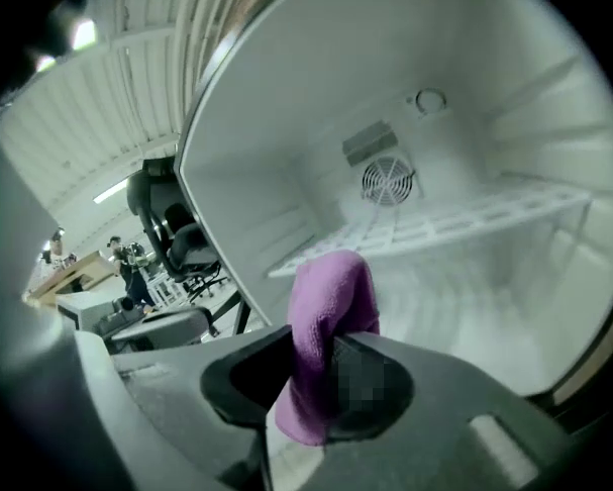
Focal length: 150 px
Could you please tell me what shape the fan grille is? Round, like a circle
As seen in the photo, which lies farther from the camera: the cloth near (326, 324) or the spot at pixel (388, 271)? The spot at pixel (388, 271)
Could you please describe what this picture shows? A gripper holds a purple cloth in front of an open, empty white fridge-like compartment with a shelf, while people and furniture are visible in the room to the left.
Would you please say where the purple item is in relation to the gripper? The purple item is held between the gripper's two dark fingertips.
